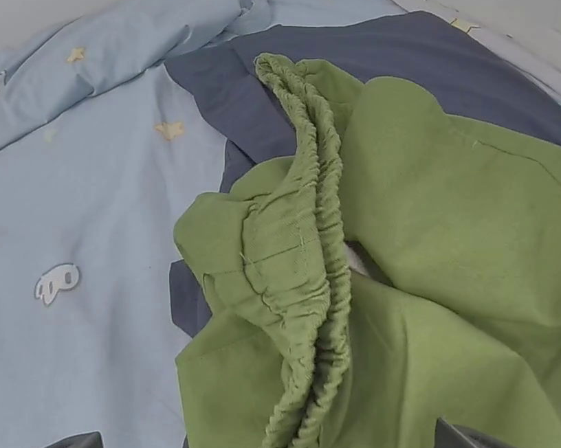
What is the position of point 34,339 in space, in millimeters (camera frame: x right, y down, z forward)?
(-194, 87, 233)

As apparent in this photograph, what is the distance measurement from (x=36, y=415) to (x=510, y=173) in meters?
0.316

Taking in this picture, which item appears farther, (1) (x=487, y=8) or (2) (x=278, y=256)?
(1) (x=487, y=8)

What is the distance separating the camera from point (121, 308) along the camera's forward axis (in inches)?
9.41

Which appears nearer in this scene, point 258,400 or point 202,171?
point 258,400

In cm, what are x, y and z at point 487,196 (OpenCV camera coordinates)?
(9.0, -1.3, 14.4)

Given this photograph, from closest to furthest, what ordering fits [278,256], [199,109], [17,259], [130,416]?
[278,256], [130,416], [17,259], [199,109]

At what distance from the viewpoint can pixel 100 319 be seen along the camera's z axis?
0.235 meters

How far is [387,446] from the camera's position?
118 mm

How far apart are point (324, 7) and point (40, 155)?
1.532 feet

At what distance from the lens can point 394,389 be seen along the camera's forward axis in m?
0.125

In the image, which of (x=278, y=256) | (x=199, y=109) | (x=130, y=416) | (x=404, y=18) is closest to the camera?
(x=278, y=256)

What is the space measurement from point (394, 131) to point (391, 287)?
0.244 feet

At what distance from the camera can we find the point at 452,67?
355mm

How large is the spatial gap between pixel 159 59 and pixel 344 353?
514 mm

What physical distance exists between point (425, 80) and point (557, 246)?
27.1 centimetres

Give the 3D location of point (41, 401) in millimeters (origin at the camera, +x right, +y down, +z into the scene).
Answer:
(-168, 122, 199)

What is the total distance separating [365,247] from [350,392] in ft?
0.211

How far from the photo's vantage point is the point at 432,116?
169mm

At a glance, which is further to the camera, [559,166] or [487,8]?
[487,8]

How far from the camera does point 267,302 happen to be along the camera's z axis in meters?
0.133

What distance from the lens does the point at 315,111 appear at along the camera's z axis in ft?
0.578

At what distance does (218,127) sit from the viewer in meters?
0.343
